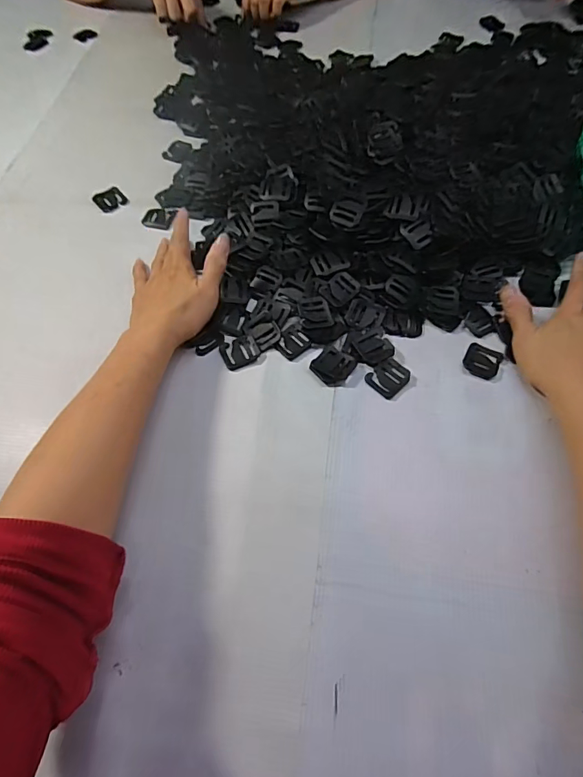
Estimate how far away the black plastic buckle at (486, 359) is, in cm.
38.1
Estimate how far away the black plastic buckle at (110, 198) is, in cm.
49.8
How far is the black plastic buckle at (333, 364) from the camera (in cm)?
38.2
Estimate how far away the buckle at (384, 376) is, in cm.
37.6
